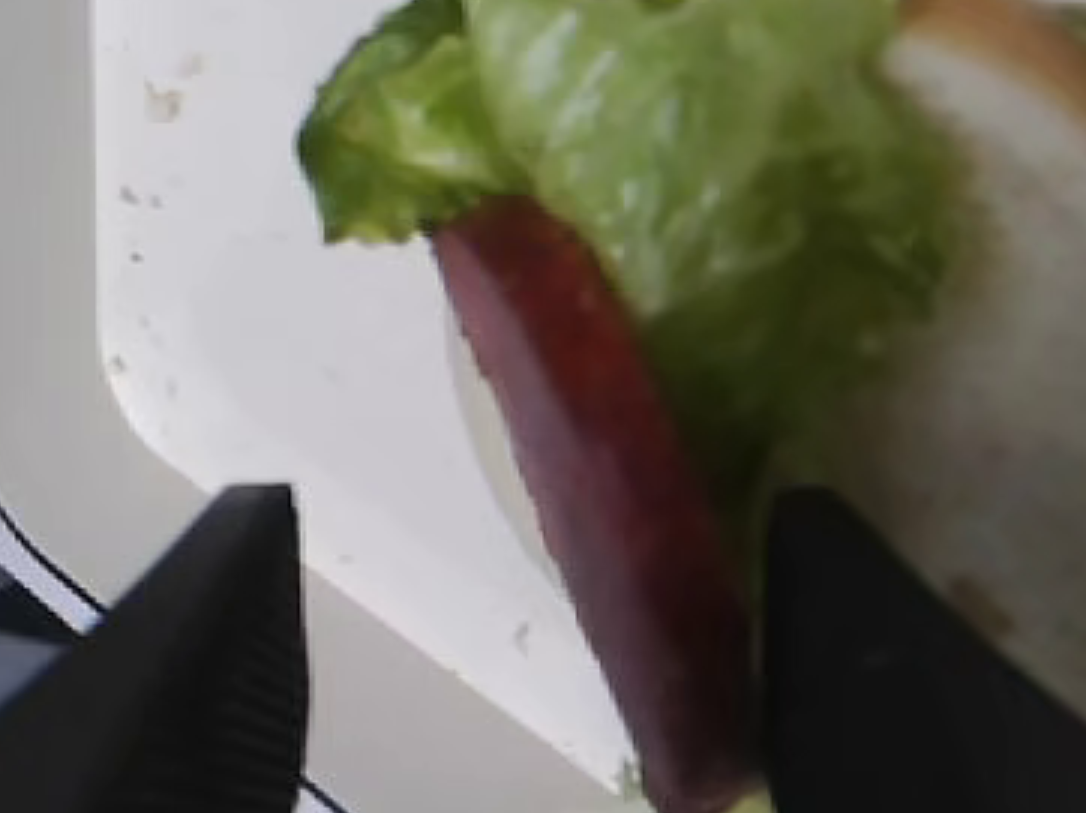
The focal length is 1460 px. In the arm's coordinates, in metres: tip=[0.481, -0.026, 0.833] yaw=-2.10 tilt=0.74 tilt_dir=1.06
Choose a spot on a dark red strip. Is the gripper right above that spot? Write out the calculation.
Dark red strip: at (607, 481)
Spot straight below the gripper: (558, 585)
Offset right in the picture: about 0.004 m
Offset up in the picture: about 0.011 m
Picture right, in the arm's axes = (cos(yaw), sin(yaw)) = (cos(-2.10), sin(-2.10)) = (-0.505, -0.863)
Picture up, in the arm's axes = (-sin(yaw), cos(yaw)) = (0.863, -0.505)
Move = offset right * picture right + offset up * picture up = 0.004 * (-0.505, -0.863) + 0.011 * (0.863, -0.505) = (0.007, -0.009) m
Target = tip + move = (0.481, -0.026) + (0.007, -0.009) = (0.488, -0.035) m
Length of the move = sqrt(0.007^2 + (-0.009)^2) = 0.011 m
Lined up (within 0.02 m)? 0.011 < 0.02, so yes
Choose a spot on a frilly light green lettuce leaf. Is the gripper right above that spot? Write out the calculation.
Frilly light green lettuce leaf: at (667, 106)
Spot straight below the gripper: (558, 585)
Offset right in the picture: about 0.000 m
Offset up in the picture: about 0.038 m
Picture right, in the arm's axes = (cos(yaw), sin(yaw)) = (cos(-2.10), sin(-2.10)) = (-0.505, -0.863)
Picture up, in the arm's axes = (-sin(yaw), cos(yaw)) = (0.863, -0.505)
Move = offset right * picture right + offset up * picture up = 0.000 * (-0.505, -0.863) + 0.038 * (0.863, -0.505) = (0.033, -0.019) m
Target = tip + move = (0.481, -0.026) + (0.033, -0.019) = (0.514, -0.045) m
Length of the move = sqrt(0.033^2 + (-0.019)^2) = 0.038 m
Lined up (within 0.02 m)? 0.038 >= 0.02, so no
